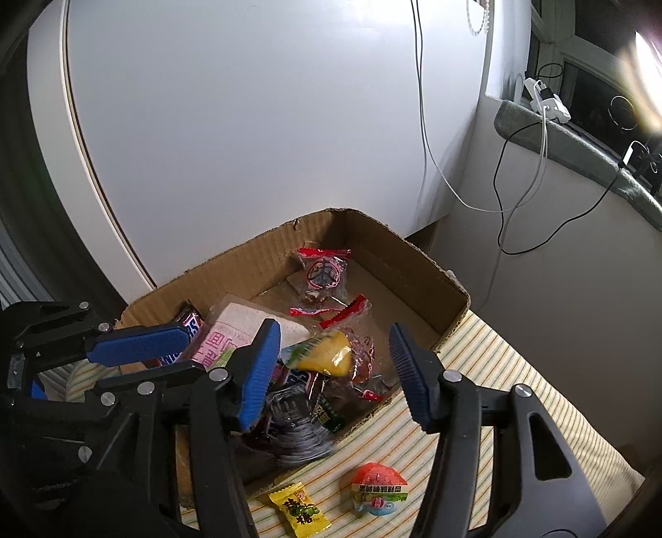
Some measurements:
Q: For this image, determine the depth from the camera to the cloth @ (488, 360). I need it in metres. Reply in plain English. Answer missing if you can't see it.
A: 0.201 m, roughly.
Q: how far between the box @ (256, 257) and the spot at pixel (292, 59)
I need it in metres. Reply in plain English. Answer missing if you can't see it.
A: About 0.200 m.
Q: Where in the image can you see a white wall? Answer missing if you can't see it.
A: (248, 124)
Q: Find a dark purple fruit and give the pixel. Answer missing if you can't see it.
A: missing
